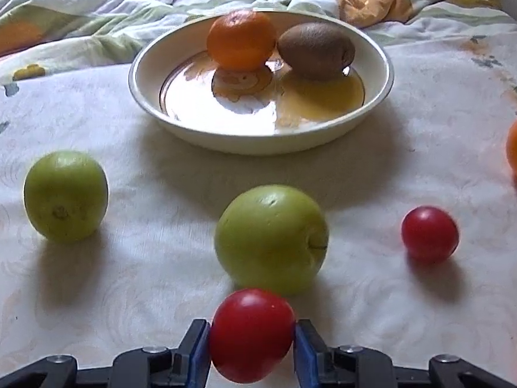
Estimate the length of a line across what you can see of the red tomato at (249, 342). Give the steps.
Actual span: about 3.0 cm
Edge pixels: (242, 383), (260, 290)
Span in pixels = sqrt((260 - 242)^2 + (383 - 290)^2) = 95 px
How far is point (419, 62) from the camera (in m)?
0.361
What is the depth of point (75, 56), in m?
0.701
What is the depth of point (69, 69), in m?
0.692
